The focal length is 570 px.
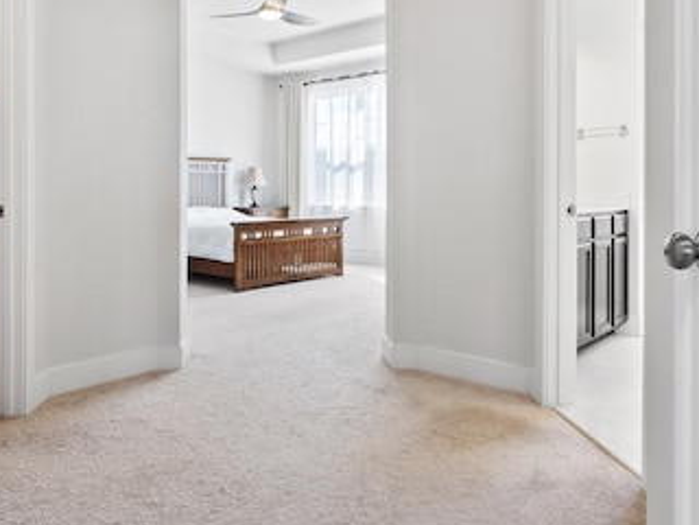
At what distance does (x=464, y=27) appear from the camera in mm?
2805

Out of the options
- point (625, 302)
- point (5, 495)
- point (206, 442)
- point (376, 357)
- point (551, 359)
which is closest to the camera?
point (5, 495)

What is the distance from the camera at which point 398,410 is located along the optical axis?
2.62m

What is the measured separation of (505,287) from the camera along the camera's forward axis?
2.85 m

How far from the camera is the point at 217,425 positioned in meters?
2.40

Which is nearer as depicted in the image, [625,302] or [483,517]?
[483,517]

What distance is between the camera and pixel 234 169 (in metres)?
7.94

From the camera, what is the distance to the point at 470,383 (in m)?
2.97

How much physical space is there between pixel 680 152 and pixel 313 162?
24.5ft

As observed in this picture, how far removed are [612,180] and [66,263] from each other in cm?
363

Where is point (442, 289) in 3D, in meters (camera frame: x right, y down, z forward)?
(0.47, 0.12, 3.05)

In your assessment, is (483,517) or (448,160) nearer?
(483,517)

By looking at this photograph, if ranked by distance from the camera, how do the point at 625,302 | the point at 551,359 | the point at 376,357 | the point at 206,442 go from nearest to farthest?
the point at 206,442 → the point at 551,359 → the point at 376,357 → the point at 625,302

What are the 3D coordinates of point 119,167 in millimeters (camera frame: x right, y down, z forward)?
(-1161, -482, 2721)

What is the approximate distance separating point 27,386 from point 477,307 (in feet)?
6.93

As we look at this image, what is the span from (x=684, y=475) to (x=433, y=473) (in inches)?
50.1

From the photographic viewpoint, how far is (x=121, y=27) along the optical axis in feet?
8.63

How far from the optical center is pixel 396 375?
10.1 feet

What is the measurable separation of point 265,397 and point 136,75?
171cm

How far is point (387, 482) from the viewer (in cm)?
201

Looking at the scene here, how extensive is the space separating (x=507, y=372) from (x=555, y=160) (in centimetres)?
103

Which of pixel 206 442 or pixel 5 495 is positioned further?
pixel 206 442

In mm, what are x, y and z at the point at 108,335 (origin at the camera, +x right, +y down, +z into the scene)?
(-1213, 355, 2790)
